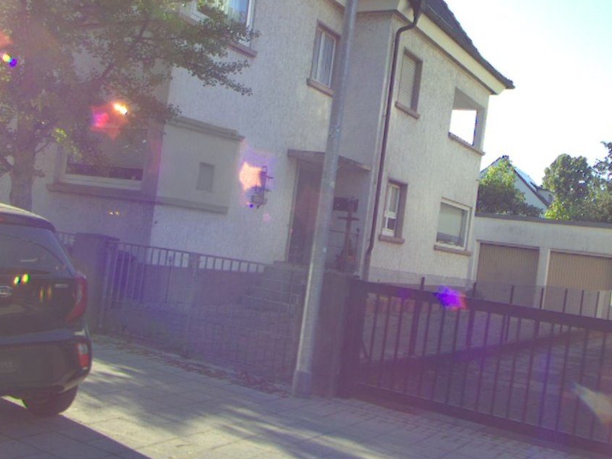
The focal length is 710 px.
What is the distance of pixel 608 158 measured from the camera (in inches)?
1195

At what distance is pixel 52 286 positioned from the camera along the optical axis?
187 inches

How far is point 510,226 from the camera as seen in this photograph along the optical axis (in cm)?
2526

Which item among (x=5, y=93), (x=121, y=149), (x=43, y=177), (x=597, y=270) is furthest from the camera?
(x=597, y=270)

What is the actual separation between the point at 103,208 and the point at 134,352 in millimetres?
5706

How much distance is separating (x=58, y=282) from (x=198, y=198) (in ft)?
28.5

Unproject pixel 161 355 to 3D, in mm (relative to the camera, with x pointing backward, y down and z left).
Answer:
(-8028, 1377, 1639)

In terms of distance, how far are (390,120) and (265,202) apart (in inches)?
158

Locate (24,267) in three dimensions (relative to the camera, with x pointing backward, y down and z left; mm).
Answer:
(-4567, 240, 1806)

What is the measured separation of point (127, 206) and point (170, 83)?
2240mm

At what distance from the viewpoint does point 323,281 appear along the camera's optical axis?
22.6 feet

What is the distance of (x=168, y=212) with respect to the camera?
12677mm

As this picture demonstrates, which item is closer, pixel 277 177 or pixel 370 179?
pixel 277 177

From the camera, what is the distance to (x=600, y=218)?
28.1 metres

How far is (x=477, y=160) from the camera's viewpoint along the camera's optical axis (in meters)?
22.3

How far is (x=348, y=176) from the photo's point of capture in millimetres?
16778

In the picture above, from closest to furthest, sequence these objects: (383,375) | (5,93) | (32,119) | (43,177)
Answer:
1. (383,375)
2. (32,119)
3. (5,93)
4. (43,177)

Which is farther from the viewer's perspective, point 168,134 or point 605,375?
point 168,134

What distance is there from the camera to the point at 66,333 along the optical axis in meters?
4.71

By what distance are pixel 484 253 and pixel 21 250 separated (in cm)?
2300

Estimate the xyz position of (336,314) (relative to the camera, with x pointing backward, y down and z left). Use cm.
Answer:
(-686, 79, -31)

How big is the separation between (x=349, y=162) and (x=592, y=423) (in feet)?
30.3

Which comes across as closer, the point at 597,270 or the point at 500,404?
the point at 500,404
